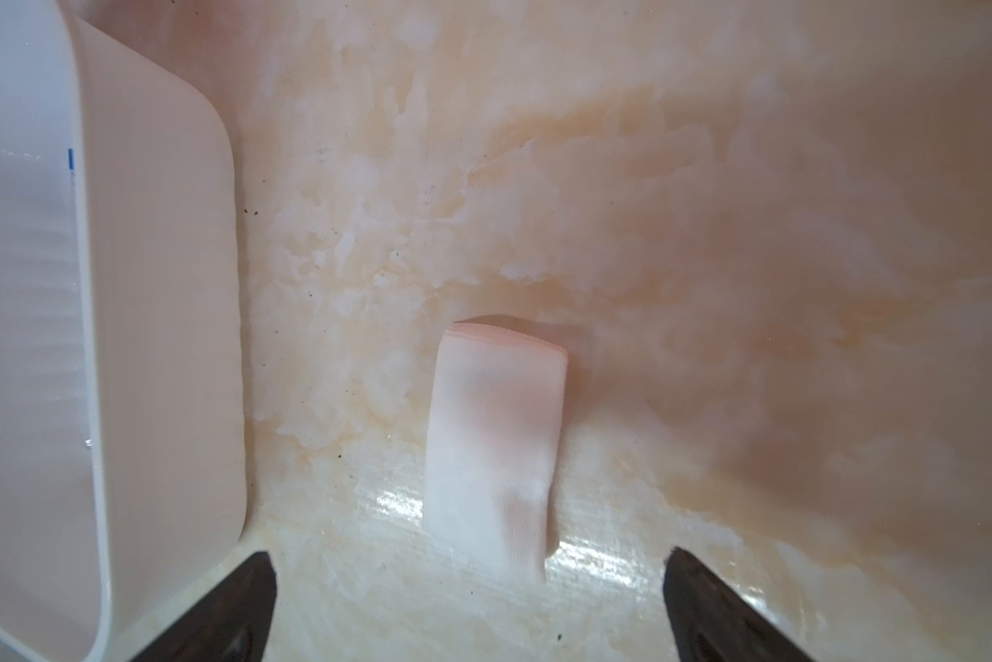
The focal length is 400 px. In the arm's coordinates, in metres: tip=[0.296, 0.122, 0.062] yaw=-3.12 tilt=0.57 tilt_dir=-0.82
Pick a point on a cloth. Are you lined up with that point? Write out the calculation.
Cloth: pixel (491, 447)
Where the gripper would land: (526, 493)
Offset right in the picture: about -0.014 m
Offset up in the picture: about 0.014 m
Picture right, in the arm's axes = (cos(yaw), sin(yaw)) = (cos(-3.12), sin(-3.12)) = (-1.000, -0.022)
Picture up, in the arm's axes = (-sin(yaw), cos(yaw)) = (0.022, -1.000)
Move = offset right * picture right + offset up * picture up = -0.014 * (-1.000, -0.022) + 0.014 * (0.022, -1.000) = (0.014, -0.014) m
Target = tip + move = (0.296, 0.122) + (0.014, -0.014) = (0.310, 0.108) m
Distance to move = sqrt(0.014^2 + (-0.014)^2) = 0.01980 m
Lined up (within 0.02 m)? 0.01980 < 0.02, so yes
